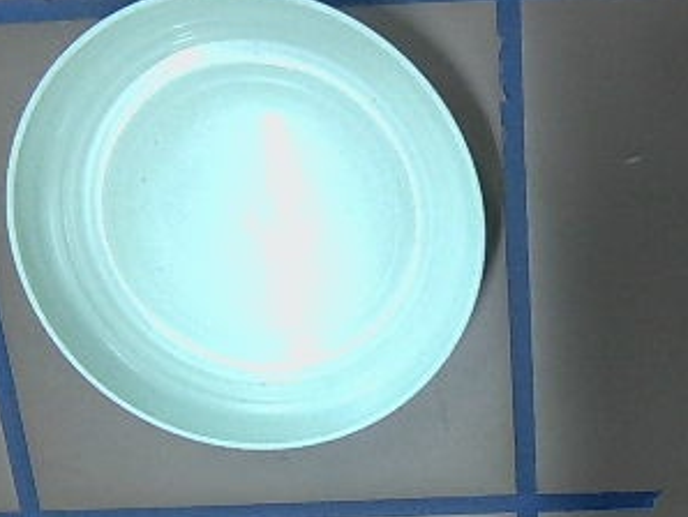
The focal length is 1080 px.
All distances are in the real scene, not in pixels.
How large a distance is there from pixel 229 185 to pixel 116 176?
0.047 meters

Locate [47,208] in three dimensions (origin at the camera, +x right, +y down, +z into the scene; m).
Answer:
(-0.122, -0.020, 0.477)

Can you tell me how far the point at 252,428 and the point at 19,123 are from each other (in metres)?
0.162

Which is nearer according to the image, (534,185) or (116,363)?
(534,185)

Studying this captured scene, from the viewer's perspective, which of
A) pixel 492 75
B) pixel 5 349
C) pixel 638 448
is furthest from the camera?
pixel 5 349

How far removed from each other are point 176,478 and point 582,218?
22.7 cm

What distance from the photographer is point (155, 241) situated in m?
0.483

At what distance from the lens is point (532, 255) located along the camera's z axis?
46.5cm

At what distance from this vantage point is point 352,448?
1.656 ft

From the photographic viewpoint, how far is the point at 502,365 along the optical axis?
0.482m

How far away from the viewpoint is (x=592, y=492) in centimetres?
49.3

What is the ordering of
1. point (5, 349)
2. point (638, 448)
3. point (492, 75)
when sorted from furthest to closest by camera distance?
point (5, 349), point (638, 448), point (492, 75)

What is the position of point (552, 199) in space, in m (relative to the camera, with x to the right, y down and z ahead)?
(0.089, -0.025, 0.457)

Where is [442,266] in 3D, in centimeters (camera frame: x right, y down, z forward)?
(4.2, 0.3, 46.0)

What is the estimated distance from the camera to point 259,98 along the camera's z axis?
18.07 inches

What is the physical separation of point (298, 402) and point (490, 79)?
0.543ft

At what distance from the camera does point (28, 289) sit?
0.477 m

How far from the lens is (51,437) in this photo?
526 millimetres

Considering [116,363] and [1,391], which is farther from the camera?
[1,391]

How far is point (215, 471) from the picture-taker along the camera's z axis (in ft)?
1.703

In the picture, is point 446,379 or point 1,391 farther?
point 1,391

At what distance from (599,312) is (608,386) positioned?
3.6 cm

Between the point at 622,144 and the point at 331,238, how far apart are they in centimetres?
13.0
